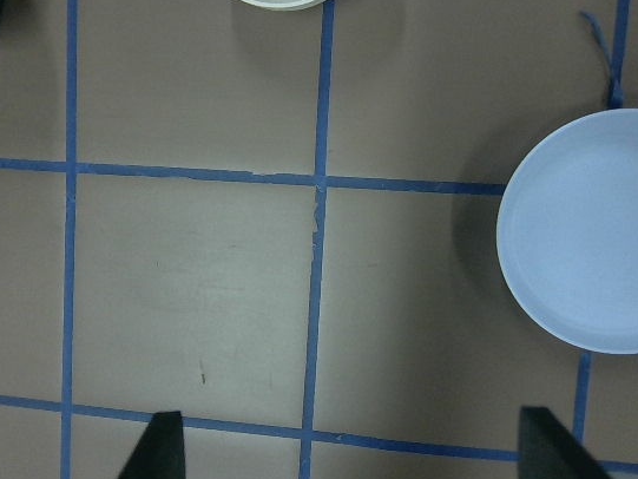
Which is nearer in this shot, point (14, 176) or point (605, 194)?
point (605, 194)

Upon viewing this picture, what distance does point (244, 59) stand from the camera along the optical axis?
0.48 metres

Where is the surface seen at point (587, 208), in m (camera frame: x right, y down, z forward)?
(0.230, -0.027, 0.471)

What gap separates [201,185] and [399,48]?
0.709ft

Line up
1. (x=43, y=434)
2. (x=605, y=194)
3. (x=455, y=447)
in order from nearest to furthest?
(x=605, y=194) < (x=455, y=447) < (x=43, y=434)

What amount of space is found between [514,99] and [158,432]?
427 millimetres

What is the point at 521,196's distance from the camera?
47.0 centimetres

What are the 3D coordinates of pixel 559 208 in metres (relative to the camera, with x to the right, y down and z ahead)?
(0.207, -0.027, 0.473)

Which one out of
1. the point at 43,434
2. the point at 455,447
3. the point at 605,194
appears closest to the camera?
the point at 605,194

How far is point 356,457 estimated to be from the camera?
0.52 metres

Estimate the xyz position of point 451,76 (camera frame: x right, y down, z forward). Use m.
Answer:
(0.114, -0.141, 0.470)

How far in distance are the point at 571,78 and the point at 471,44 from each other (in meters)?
0.09

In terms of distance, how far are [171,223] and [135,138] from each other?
86 mm

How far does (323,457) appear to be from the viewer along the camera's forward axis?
522mm

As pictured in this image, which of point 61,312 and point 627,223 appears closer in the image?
point 627,223

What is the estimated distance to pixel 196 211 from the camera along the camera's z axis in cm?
50.7

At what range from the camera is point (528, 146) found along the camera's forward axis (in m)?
0.47

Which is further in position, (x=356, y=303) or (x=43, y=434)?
(x=43, y=434)

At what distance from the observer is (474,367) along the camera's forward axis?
49.8cm

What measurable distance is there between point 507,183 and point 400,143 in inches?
3.90

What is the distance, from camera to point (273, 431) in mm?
524

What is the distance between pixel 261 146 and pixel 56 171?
20.2 centimetres

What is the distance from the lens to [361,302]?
501mm
